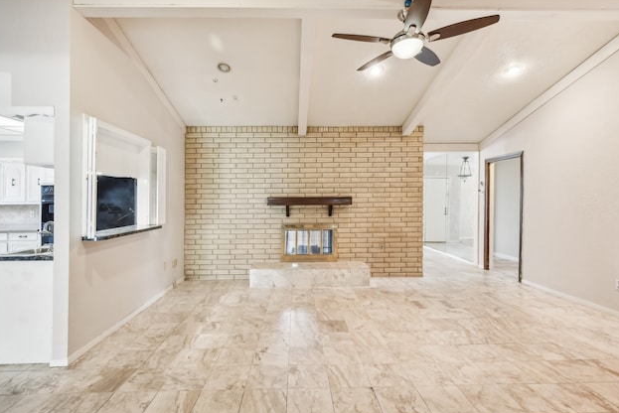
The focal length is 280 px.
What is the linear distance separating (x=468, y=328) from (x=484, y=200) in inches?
139

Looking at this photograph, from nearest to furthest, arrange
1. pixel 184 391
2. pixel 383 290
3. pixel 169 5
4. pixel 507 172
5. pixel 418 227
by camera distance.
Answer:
pixel 184 391, pixel 169 5, pixel 383 290, pixel 418 227, pixel 507 172

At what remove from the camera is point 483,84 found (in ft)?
13.2

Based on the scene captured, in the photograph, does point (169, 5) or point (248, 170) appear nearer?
point (169, 5)

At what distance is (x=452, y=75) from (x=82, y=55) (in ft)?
12.7

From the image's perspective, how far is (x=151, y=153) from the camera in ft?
11.6

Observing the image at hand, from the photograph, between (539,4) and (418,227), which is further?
(418,227)

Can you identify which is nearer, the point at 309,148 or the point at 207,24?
the point at 207,24

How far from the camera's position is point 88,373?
2.09m

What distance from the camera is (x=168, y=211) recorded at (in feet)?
13.7

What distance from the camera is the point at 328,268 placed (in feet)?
14.5

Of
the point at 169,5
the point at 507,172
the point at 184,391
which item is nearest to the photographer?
the point at 184,391

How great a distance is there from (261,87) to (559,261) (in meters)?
4.87

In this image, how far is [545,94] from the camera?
4144 millimetres

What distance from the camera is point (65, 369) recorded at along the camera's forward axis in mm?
2149

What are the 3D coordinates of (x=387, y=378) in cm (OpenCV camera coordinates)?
(57, 126, 203)

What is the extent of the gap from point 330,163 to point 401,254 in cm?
207

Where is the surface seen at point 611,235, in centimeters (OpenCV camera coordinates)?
(362, 35, 337)

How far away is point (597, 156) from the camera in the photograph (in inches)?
139

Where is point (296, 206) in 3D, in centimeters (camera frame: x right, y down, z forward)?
(-23, -1, 487)

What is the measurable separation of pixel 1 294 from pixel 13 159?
10.3ft

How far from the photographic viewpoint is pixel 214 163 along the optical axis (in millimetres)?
4822

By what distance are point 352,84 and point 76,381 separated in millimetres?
4162
